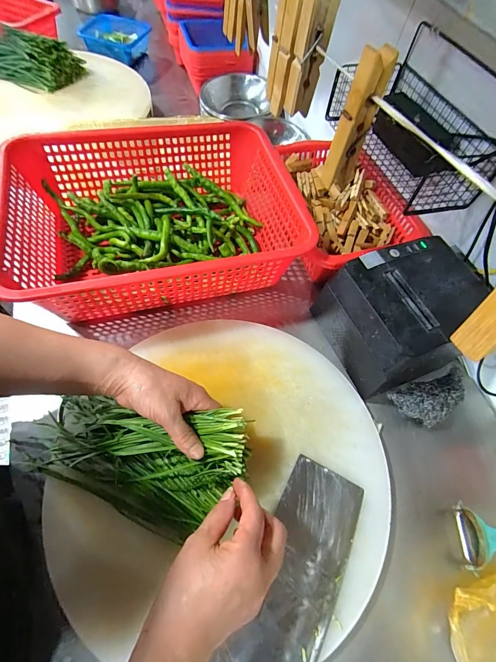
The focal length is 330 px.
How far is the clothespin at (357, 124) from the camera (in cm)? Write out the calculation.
Opposite edges: (383, 45), (329, 187)
Physical size ~ 7.3 cm
Apparent size = sqrt((383 - 329)**2 + (187 - 45)**2) = 152 px
Depth = focal length * physical size / apparent size = 330 * 7.3 / 152 = 15.8 cm
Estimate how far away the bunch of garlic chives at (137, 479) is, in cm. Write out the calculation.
Opposite edges: (25, 467), (245, 467)
Physical size ~ 22.9 cm
Apparent size = 245 - 25 = 220 px
Depth = focal length * physical size / apparent size = 330 * 22.9 / 220 = 34.3 cm
